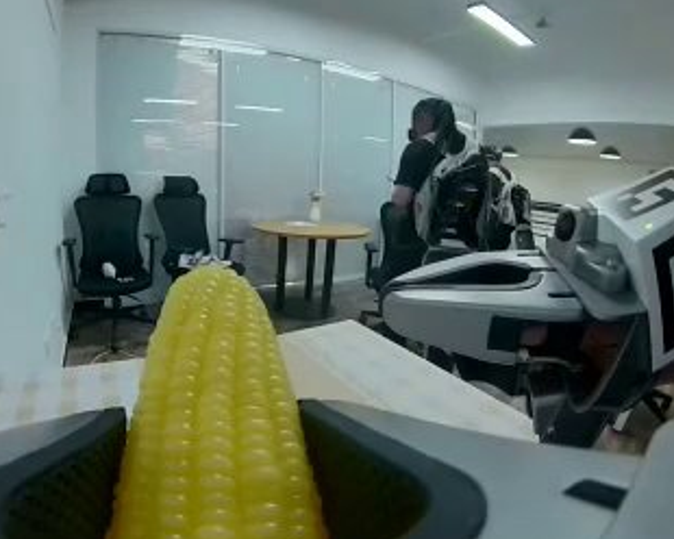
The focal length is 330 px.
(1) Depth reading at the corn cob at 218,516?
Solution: 0.07 m
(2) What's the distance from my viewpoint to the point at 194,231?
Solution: 2.35 m
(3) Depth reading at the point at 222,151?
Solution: 2.55 m
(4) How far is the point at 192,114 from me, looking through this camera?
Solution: 2.30 m
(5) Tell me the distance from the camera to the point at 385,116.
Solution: 3.66 m
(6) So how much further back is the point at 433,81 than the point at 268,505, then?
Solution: 3.97 m
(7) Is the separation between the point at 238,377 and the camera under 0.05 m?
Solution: no
